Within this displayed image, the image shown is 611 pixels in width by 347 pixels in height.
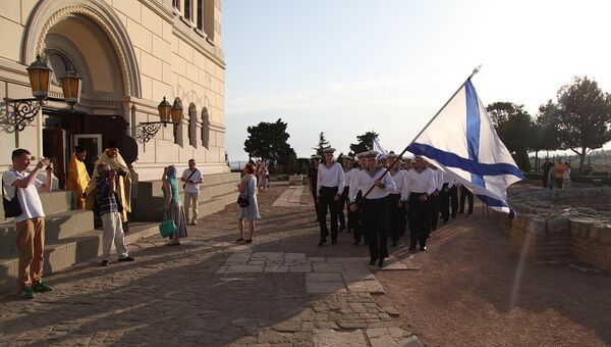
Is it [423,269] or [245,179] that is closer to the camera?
[423,269]

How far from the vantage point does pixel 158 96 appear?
500 inches

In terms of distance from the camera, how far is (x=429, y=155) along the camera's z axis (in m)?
6.40

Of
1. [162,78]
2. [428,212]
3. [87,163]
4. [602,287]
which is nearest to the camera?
[602,287]

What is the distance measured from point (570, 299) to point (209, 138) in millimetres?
14905

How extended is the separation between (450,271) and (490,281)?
2.23ft

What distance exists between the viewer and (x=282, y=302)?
5262mm

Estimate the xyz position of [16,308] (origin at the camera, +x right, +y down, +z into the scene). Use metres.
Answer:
(-3.33, 1.56, 4.98)

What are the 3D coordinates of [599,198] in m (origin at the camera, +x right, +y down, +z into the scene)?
(12.51, 1.06, 18.36)

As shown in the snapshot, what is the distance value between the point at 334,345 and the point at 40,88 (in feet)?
20.6

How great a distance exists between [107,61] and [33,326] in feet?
26.3

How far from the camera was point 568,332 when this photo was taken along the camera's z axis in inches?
175

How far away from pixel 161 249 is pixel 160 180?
390 cm

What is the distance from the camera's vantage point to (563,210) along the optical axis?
9.48 meters

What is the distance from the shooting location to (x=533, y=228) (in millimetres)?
7340

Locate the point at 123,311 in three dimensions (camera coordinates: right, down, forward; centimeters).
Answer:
(-206, 157, 489)

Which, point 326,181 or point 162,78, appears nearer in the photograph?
point 326,181

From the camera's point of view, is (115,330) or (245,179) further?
(245,179)

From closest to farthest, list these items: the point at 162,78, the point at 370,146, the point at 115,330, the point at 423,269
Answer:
the point at 115,330, the point at 423,269, the point at 162,78, the point at 370,146

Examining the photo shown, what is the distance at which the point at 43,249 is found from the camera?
582cm

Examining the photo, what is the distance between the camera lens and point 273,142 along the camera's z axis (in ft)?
152

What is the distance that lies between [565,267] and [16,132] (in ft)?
31.5

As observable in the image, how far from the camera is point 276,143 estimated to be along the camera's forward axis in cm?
4628
